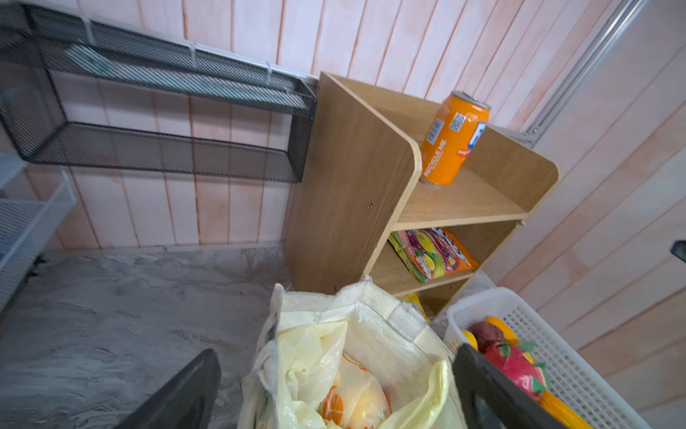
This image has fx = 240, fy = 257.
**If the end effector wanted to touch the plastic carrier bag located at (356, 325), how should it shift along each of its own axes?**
right by 2.9 cm, down by 16.3 cm and forward by 16.0 cm

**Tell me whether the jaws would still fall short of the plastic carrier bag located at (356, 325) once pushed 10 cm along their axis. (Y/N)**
Y

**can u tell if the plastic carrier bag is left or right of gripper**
right

